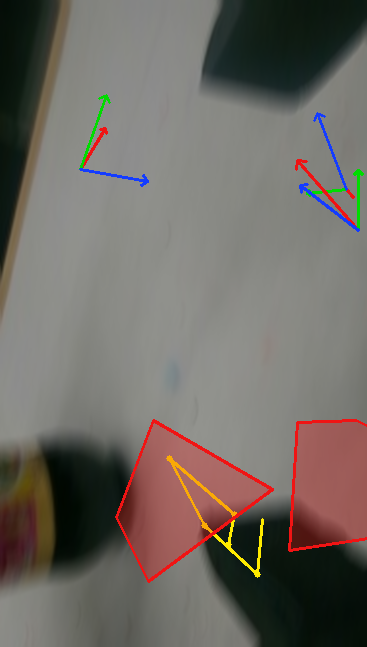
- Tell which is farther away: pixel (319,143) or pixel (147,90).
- Pixel (147,90) is the farther one.
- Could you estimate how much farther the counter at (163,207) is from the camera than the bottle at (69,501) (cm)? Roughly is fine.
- 3 cm, approximately.
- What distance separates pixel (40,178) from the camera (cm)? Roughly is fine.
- Close to 38 cm.
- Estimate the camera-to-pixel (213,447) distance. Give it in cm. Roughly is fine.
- Maybe 18 cm.
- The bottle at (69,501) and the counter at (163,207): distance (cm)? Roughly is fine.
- The distance is about 15 cm.
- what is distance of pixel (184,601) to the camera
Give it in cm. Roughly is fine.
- About 18 cm from the camera.
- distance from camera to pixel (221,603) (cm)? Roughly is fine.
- About 17 cm.
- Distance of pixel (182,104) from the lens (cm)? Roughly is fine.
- 22 cm, roughly.
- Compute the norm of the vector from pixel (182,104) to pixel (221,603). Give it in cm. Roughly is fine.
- I'd say 23 cm.
